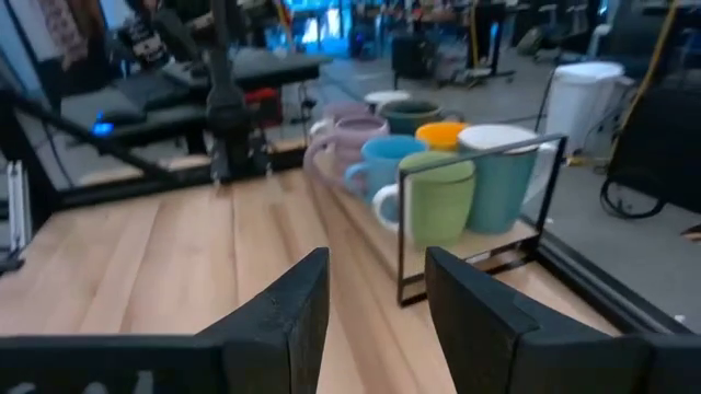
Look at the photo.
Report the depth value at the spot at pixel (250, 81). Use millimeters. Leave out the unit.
1103
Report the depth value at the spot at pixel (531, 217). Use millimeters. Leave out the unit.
461
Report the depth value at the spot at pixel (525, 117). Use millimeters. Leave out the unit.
3187
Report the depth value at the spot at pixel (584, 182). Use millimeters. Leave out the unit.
2260
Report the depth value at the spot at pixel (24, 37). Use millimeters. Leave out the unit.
3262
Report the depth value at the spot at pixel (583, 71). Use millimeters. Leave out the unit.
2316
